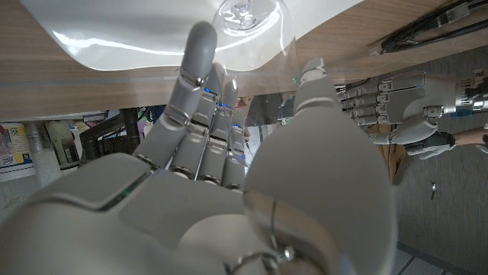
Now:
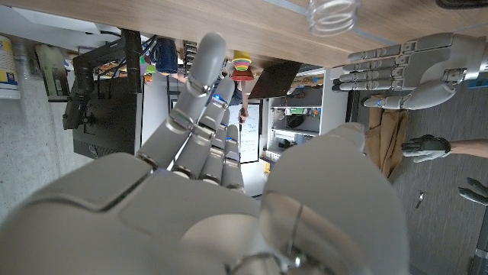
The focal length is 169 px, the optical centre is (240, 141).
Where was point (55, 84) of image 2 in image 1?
[65, 153]
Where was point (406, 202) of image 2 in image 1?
[420, 194]
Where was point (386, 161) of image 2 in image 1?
[391, 156]
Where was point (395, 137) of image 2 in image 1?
hidden
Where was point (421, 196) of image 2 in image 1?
[433, 187]
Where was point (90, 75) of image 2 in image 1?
[96, 146]
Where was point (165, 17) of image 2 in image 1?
[155, 99]
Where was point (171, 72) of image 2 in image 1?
hidden
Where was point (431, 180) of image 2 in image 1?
[440, 169]
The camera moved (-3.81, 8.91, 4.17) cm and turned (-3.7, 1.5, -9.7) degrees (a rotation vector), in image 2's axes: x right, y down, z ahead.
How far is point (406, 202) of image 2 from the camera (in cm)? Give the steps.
Same point in image 1: (420, 194)
Lens distortion: small, but non-square pixels can throw off triangulation
Estimated depth ~ 156.1 cm
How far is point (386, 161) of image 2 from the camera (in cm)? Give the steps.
Same point in image 1: (391, 156)
Lens distortion: small
Corrected for the turn = (391, 156) rotated by (3.7, -1.5, 9.7) degrees = (378, 169)
Shift in x = 378 - 386 = -8 px, too small to triangulate
Estimated depth ~ 161.6 cm
